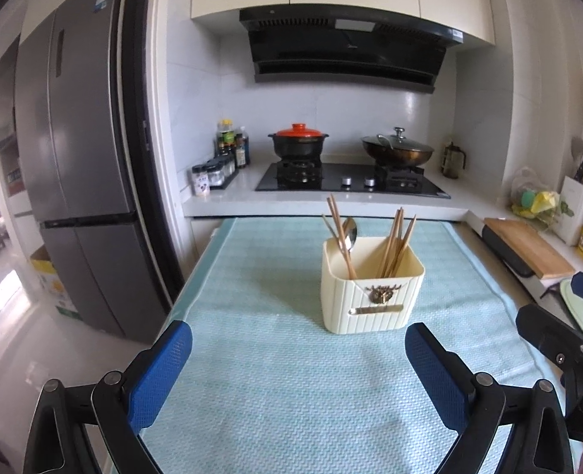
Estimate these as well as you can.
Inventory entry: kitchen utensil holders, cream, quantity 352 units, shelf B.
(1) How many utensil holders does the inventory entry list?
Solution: The entry lists 352 units.
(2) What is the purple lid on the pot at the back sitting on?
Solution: The lid is orange-red, not purple; it's on a black pot.
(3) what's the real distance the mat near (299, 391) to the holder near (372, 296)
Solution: 18.4cm
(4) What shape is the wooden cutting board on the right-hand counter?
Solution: The wooden board is roughly rectangular.
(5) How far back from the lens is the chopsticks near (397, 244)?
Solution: 45.8cm
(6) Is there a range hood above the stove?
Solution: Yes, there is.
